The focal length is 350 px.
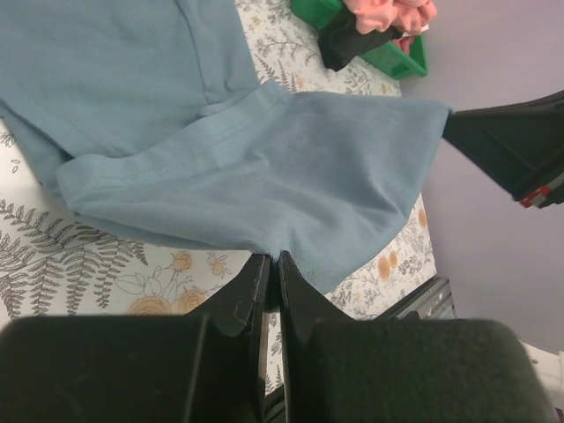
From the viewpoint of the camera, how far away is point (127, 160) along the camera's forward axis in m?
0.26

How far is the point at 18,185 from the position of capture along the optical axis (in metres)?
0.23

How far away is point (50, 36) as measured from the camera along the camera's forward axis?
0.25 m

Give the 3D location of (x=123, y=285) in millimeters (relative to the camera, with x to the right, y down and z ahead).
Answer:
(-117, 54, 266)

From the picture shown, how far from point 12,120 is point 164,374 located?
0.881 feet

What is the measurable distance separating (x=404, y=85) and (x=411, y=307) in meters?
0.47

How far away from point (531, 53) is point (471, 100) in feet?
0.38

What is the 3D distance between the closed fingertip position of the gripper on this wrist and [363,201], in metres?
0.11

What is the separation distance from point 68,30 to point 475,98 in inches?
27.46

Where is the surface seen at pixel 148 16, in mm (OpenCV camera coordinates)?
(-113, -177, 305)

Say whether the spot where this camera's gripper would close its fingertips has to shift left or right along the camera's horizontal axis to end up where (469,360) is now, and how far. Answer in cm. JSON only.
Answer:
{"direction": "right", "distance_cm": 1.8}

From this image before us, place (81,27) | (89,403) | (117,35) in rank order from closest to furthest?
(89,403) → (81,27) → (117,35)

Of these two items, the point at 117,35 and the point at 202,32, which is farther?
the point at 202,32

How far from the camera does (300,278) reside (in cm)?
10.6

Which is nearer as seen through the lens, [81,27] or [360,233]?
[360,233]

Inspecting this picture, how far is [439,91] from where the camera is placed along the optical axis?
0.71 meters

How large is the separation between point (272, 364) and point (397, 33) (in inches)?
24.86

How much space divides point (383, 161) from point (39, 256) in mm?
251

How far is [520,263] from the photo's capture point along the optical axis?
2.191ft

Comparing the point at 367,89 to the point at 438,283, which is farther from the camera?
the point at 438,283

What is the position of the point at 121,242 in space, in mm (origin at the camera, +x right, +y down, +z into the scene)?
(-121, 22, 269)

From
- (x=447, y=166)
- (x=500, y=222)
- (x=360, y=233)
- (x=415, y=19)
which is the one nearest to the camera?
(x=360, y=233)

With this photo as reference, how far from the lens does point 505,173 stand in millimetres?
264

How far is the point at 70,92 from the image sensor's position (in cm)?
25.0

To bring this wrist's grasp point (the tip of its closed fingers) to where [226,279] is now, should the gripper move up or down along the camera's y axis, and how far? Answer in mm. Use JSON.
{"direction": "down", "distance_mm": 45}

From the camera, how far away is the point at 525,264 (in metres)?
0.66

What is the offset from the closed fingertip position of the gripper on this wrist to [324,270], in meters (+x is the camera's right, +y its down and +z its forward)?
(0.028, 0.012, 0.035)
